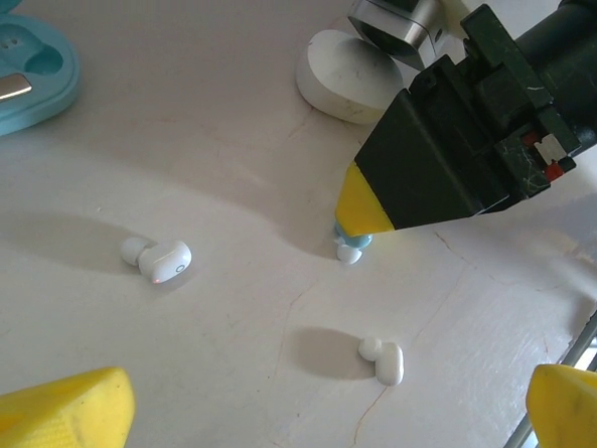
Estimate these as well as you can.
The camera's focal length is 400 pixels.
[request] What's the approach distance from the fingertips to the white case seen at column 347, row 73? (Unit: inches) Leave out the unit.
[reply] 6
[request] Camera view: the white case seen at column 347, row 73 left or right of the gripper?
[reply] right
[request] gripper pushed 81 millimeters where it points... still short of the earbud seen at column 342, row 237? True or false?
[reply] true
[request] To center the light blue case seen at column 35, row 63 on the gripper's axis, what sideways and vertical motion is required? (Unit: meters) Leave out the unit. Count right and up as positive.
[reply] [-0.12, 0.07]
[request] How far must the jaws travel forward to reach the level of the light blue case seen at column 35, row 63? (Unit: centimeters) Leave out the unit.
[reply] 10
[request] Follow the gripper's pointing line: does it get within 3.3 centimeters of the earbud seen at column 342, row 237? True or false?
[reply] true
